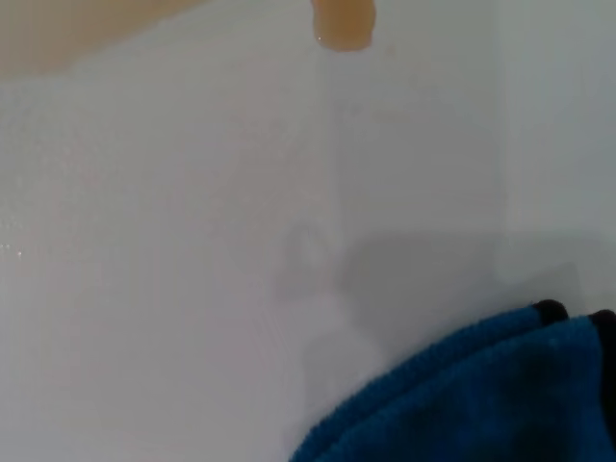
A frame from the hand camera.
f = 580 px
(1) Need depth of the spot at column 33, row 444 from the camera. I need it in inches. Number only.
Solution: 7.1
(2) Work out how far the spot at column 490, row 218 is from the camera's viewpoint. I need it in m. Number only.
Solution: 0.207
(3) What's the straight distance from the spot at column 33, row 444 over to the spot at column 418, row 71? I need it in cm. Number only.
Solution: 17.2
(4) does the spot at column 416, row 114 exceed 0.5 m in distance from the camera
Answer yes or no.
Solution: no
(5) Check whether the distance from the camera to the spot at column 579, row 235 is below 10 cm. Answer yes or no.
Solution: no
